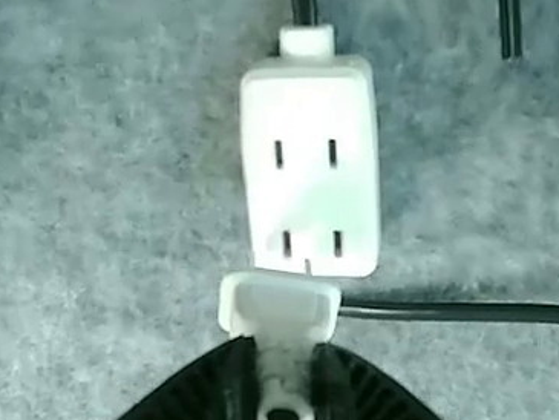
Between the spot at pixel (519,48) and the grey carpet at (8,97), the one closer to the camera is the spot at pixel (519,48).
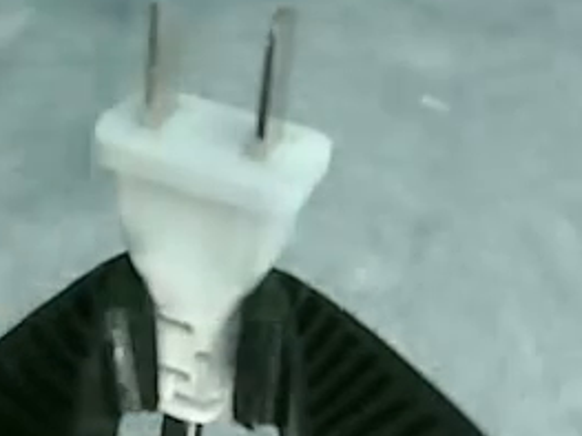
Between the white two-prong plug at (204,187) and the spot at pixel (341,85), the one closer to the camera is the white two-prong plug at (204,187).
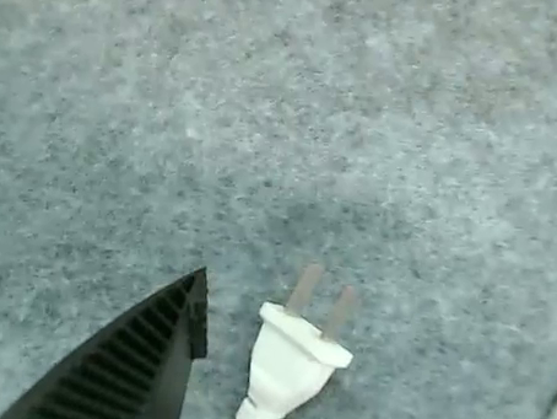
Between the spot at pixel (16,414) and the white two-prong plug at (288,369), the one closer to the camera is the spot at pixel (16,414).
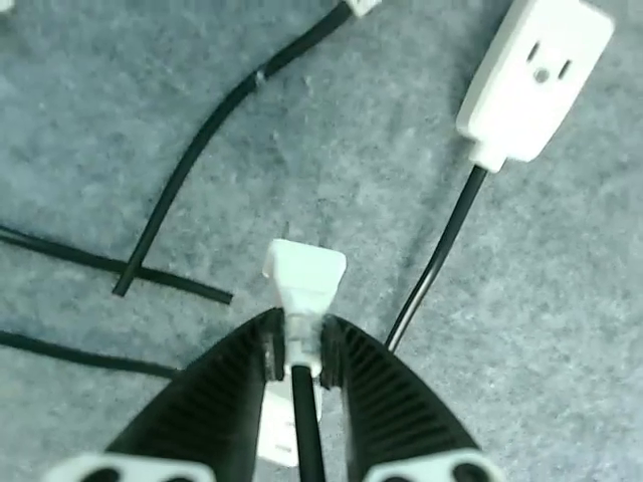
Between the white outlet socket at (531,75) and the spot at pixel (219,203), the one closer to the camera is the white outlet socket at (531,75).
